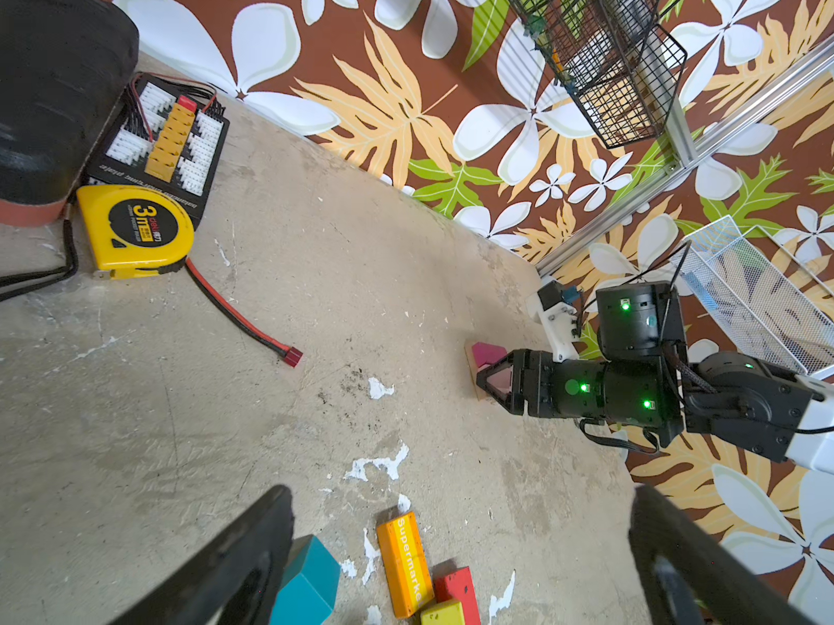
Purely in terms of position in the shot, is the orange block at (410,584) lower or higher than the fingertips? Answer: lower
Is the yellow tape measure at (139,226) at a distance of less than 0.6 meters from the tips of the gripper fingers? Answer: yes
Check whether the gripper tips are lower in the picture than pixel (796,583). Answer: no
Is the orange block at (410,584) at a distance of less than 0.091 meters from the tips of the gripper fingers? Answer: no
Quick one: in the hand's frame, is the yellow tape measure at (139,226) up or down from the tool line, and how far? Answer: up 0.028 meters
